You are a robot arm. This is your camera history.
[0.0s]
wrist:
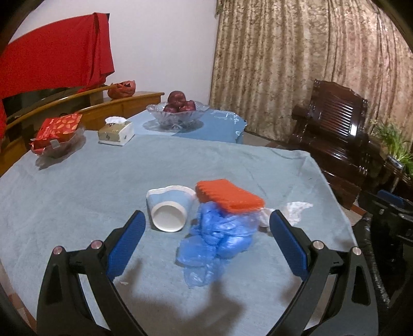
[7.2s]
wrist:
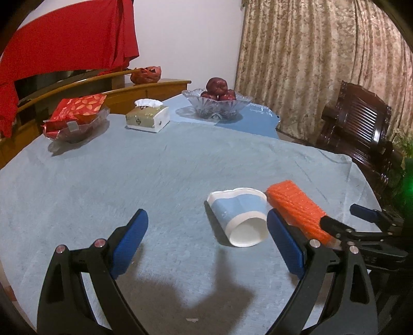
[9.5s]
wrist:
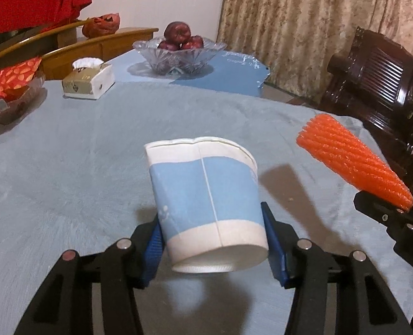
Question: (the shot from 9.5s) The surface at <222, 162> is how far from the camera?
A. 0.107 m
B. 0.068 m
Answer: A. 0.107 m

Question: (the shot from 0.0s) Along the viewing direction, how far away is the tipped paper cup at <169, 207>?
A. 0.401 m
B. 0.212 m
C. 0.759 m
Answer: B. 0.212 m

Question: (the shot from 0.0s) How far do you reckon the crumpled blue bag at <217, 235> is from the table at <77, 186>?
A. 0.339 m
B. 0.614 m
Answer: A. 0.339 m

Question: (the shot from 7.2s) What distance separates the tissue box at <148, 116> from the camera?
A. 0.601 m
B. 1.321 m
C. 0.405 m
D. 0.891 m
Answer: C. 0.405 m

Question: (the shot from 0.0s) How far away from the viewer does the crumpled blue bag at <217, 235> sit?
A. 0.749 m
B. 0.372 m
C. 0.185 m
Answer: C. 0.185 m

